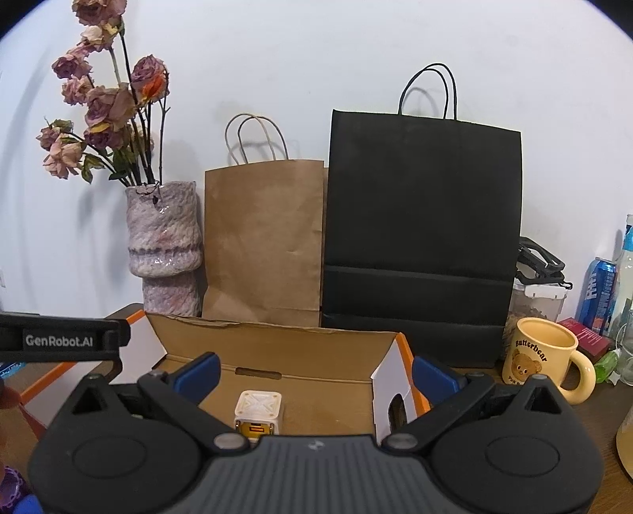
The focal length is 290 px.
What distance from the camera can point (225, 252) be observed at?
453 mm

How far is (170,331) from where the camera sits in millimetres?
351

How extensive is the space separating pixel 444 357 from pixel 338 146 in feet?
1.02

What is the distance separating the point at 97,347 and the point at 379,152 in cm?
34.3

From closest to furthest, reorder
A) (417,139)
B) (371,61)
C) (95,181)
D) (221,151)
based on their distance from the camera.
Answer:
(417,139)
(371,61)
(221,151)
(95,181)

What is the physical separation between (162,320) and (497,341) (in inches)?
17.83

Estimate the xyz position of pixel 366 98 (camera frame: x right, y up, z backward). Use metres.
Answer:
(0.077, 0.297, -0.395)

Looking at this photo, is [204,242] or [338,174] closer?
[338,174]

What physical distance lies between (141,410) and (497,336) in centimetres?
40.6

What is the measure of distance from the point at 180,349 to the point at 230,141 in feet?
1.16

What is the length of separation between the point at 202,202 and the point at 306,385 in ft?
1.21

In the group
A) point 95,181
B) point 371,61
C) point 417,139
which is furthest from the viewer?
point 95,181

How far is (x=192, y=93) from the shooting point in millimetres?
436

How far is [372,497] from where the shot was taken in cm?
4.0

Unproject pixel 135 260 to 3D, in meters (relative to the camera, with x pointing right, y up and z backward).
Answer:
(-0.292, 0.040, -0.408)

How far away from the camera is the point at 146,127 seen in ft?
1.05

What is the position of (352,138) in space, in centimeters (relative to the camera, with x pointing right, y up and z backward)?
(4.2, 18.1, -32.9)

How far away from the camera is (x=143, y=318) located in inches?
13.30

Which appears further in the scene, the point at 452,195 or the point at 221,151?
the point at 221,151

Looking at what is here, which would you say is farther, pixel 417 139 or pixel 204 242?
pixel 204 242

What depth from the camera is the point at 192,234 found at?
0.44m

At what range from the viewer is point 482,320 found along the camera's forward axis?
1.135ft

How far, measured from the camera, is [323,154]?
0.44 meters
